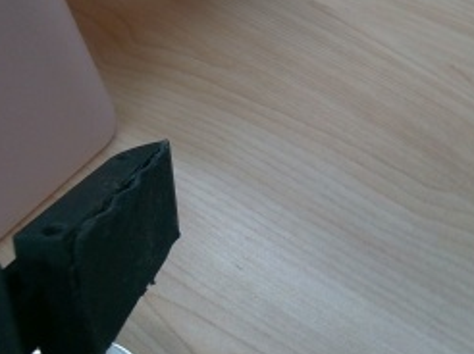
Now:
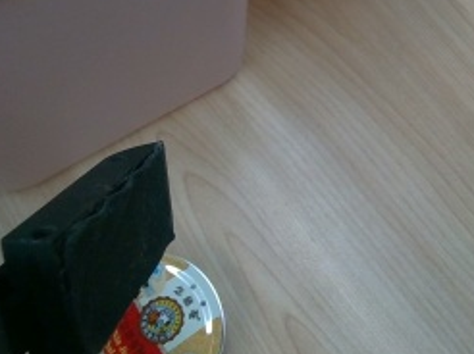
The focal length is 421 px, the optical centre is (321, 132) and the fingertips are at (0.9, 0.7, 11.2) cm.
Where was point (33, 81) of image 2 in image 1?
out of view
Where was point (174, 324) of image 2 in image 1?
out of view
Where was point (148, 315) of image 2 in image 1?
out of view
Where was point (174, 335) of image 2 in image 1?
out of view
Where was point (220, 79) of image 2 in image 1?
[99, 144]
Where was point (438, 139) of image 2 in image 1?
[339, 128]
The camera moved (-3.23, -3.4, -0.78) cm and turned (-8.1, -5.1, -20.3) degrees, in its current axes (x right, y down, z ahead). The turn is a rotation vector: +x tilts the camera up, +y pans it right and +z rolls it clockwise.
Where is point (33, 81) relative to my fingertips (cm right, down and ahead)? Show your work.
In image 1: out of view, so can't triangulate
Depth ~ 14.6 cm
Right of the camera = (x - centre x) * depth / focal length = (33 - 321) * 14.6 / 421 = -10.0 cm
Down from the camera = (y - centre y) * depth / focal length = (81 - 132) * 14.6 / 421 = -1.8 cm
From the fingertips = (right, down, depth) - fingertips = (-10.0, -1.8, 14.6) - (0.9, 0.7, 11.2) = (-10.9, -2.5, 3.4) cm
Would closing now pinch that exact spot? no
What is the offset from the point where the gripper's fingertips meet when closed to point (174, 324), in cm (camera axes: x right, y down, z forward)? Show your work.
In image 1: out of view, so can't triangulate
Depth ~ 17.3 cm
Right of the camera = (x - centre x) * depth / focal length = (174 - 321) * 17.3 / 421 = -6.0 cm
Down from the camera = (y - centre y) * depth / focal length = (324 - 132) * 17.3 / 421 = 7.9 cm
From the fingertips = (right, down, depth) - fingertips = (-6.0, 7.9, 17.3) - (0.9, 0.7, 11.2) = (-6.9, 7.2, 6.1) cm
Would closing now pinch that exact spot? no
